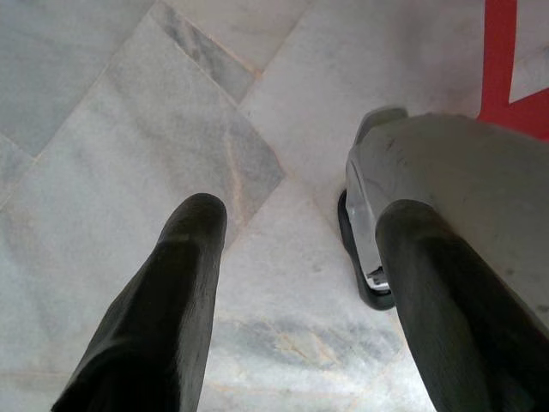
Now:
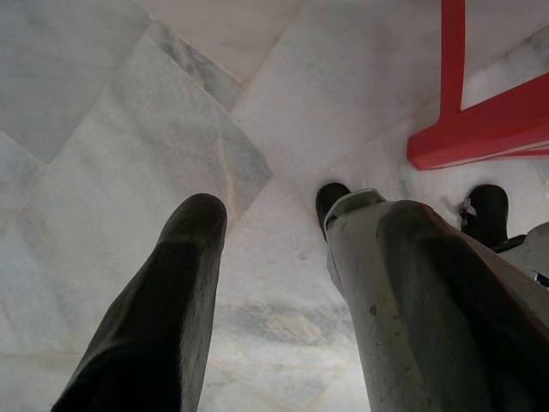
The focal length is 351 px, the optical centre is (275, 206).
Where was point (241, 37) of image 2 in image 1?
[254, 21]
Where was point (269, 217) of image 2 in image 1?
[280, 223]
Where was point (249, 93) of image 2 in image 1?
[261, 84]
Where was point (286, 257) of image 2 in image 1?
[298, 269]
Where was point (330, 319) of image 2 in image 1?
[346, 340]
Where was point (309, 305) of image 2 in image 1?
[322, 324]
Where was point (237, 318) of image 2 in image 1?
[240, 335]
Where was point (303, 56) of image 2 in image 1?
[322, 43]
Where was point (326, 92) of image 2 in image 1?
[347, 84]
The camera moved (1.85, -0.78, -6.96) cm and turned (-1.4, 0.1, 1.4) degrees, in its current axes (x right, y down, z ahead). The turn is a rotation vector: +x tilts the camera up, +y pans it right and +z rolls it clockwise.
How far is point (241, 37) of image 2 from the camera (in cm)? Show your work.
In image 1: (254, 21)
Lens distortion: small
With the camera's turn undone = (254, 21) rotated by (1.4, -0.1, -1.4) degrees = (248, 10)
Shift in y = 10 − 37 = -27 px
Pixels from centre = 10 − 206 = -196 px
Depth = (focal length × move down − pixels from centre × move ahead) / shift = (351 × (-0.78) − (-196) × (-6.96)) / (-27) = (-273.78 − 1364.16) / (-27) = -1637.94 / (-27) = 60.7 cm
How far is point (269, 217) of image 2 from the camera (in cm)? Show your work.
In image 1: (280, 223)
Lens distortion: small
With the camera's turn undone = (280, 223) rotated by (1.4, -0.1, -1.4) degrees = (280, 214)
Shift in x = 280 − 269 = 11 px
Pixels from centre = 280 − 275 = 5 px
Depth = (focal length × move right − pixels from centre × move ahead) / shift = (351 × 1.85 − 5 × (-6.96)) / 11 = (649.35 − (-34.8)) / 11 = 684.15 / 11 = 62.2 cm
